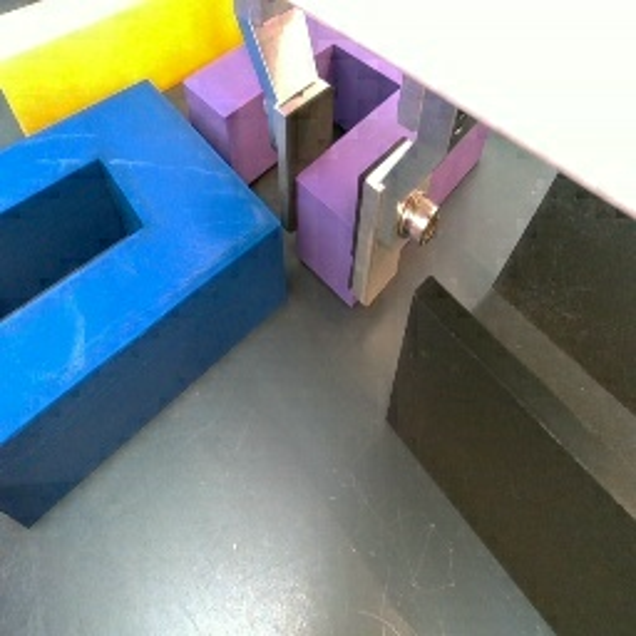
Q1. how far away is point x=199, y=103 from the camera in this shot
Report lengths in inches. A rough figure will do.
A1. Close to 7 inches.

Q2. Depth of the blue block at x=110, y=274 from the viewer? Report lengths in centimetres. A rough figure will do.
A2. Approximately 12 centimetres.

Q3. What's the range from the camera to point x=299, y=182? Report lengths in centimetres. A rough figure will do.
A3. That's 15 centimetres.

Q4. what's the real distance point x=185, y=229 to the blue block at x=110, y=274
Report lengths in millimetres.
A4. Best guess: 25 millimetres.

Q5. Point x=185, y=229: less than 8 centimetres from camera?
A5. no

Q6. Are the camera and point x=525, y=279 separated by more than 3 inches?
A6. yes

